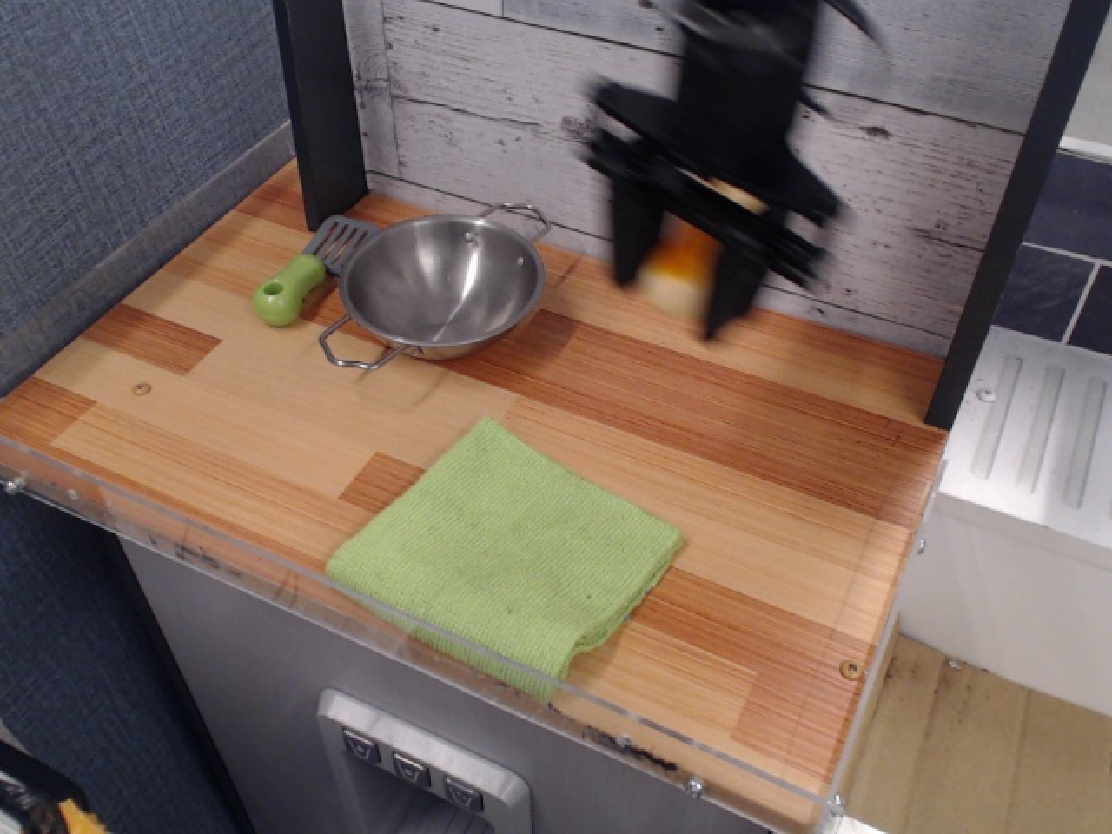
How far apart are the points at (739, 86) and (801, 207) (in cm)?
4.2
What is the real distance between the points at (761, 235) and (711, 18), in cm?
6.9
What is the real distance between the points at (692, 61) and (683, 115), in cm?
1.8
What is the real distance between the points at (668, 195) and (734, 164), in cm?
3.7
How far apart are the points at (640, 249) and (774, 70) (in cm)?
8.8
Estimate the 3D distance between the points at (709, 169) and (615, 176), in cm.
4.2
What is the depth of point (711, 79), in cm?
33.0
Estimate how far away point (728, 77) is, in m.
0.325
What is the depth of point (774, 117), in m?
0.343
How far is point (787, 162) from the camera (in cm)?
35.2
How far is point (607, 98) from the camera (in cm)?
37.5
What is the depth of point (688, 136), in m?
0.347
